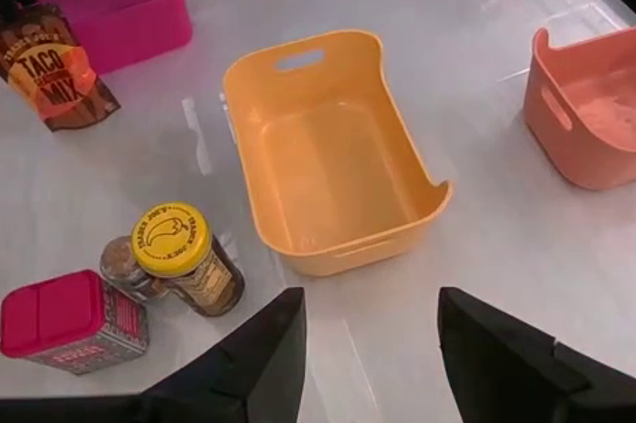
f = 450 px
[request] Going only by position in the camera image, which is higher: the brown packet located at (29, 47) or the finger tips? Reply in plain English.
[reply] The brown packet located at (29, 47) is higher in the camera image.
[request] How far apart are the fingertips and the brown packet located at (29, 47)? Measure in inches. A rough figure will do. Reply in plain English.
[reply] 17 inches away.
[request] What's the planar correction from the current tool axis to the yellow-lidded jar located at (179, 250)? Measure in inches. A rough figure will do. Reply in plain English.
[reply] To center the yellow-lidded jar located at (179, 250) on the tool axis, the gripper moves 4 inches to the left and 2 inches down.
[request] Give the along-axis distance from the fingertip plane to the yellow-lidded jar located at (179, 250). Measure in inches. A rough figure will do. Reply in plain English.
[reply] The yellow-lidded jar located at (179, 250) is 6 inches ahead.
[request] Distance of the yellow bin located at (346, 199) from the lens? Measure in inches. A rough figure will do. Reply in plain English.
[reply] Roughly 16 inches from the viewpoint.
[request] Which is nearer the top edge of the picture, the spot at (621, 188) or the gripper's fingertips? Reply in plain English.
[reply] The spot at (621, 188) is nearer the top of the picture than the gripper's fingertips.
